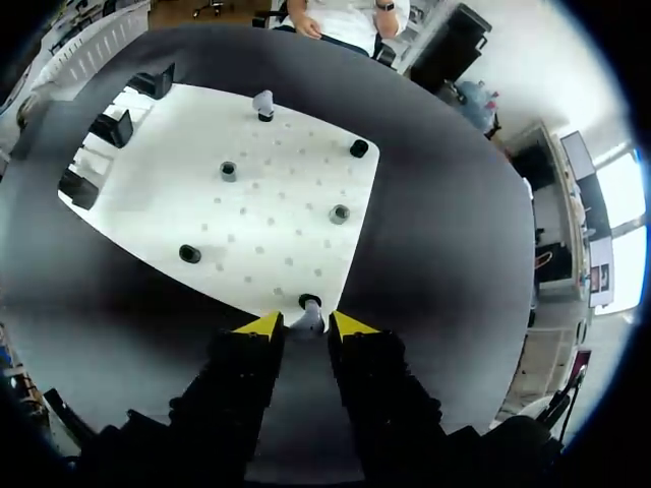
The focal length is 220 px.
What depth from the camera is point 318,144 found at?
0.524ft

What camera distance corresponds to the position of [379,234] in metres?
0.161

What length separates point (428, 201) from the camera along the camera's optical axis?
7.12 inches

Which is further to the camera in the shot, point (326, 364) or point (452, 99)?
point (452, 99)

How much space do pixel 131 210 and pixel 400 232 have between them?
0.212 metres

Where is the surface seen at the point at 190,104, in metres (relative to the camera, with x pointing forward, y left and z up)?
(0.144, 0.111, 0.120)

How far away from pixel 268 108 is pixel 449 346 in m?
0.252

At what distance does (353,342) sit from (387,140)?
18.0 centimetres

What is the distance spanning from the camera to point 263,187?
143 millimetres

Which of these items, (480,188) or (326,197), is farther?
(480,188)

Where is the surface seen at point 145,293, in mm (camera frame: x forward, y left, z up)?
(113, 117, -39)

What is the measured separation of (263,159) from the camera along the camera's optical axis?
14.7 cm

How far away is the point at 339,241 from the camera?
147mm

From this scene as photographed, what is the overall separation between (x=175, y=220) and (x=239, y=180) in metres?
0.053

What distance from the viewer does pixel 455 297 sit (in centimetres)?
16.8

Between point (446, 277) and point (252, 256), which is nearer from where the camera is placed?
point (252, 256)

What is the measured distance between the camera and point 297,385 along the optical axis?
12.5 cm

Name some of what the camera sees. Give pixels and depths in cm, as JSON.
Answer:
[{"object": "board", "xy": [255, 219], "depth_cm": 13.7}, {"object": "small pale earbud", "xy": [306, 315], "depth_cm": 9.8}]
